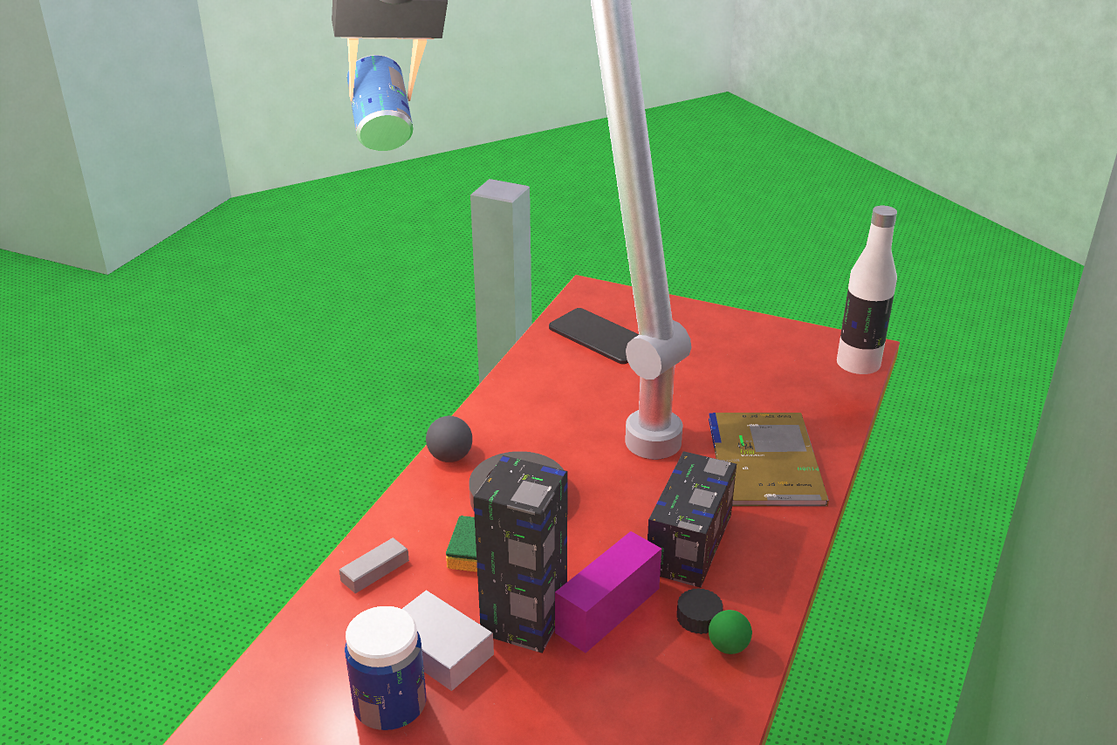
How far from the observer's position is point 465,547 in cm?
121.9

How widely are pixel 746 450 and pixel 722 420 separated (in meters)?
0.068

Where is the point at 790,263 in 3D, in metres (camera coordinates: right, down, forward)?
(0.749, -0.354, 3.652)

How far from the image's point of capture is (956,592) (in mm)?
2407

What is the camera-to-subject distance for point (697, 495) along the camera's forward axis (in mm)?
1210

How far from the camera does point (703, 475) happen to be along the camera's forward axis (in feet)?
4.064

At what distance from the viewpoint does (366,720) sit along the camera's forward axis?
1.039m

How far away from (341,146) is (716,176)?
4.597ft

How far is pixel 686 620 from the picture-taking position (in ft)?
3.758

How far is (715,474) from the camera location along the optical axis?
124.0 cm

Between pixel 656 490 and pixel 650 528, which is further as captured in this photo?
pixel 656 490

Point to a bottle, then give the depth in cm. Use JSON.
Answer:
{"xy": [869, 298], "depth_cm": 148.1}

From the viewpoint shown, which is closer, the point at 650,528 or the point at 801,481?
the point at 650,528

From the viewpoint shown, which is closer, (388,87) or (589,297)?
(388,87)

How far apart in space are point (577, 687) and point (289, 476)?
1779 millimetres

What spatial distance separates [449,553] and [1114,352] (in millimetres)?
674

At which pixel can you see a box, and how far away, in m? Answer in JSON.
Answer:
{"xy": [448, 640], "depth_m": 1.097}

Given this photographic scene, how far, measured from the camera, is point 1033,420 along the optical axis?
2.926 m

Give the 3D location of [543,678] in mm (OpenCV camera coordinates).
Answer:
(-15, 297, 1099)
